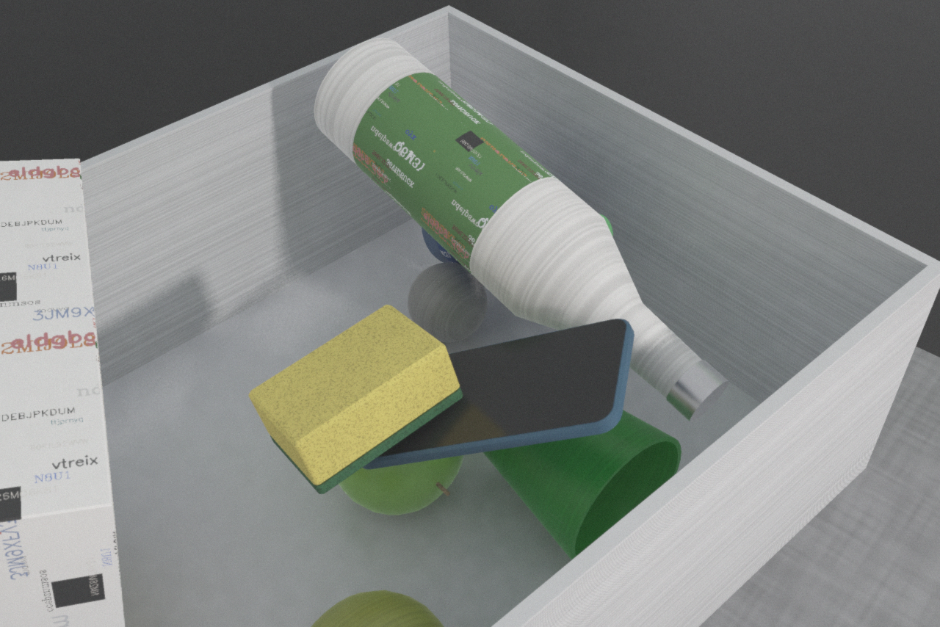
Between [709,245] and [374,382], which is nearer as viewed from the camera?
[374,382]

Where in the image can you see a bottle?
(497, 210)

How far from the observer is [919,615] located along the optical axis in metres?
0.556

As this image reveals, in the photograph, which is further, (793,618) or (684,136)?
(684,136)

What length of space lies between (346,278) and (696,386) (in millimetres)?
336

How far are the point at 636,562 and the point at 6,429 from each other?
0.258 meters

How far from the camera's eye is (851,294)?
0.562 metres

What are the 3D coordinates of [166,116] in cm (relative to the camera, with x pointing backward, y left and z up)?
(-214.5, 65.7, 42.6)

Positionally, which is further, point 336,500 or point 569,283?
point 336,500

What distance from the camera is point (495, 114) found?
29.27 inches

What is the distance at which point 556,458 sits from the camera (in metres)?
0.543

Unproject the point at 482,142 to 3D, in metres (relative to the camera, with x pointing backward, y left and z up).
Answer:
(-0.576, -0.007, 0.099)

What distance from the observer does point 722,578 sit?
53.4 centimetres

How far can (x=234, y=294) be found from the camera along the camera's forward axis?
2.399 feet

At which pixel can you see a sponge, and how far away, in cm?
(356, 396), 48.9 cm

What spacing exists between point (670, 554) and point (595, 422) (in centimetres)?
6.8

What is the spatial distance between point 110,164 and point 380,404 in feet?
0.817

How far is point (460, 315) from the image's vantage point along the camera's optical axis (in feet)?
2.232

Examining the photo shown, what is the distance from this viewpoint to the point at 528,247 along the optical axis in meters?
0.544
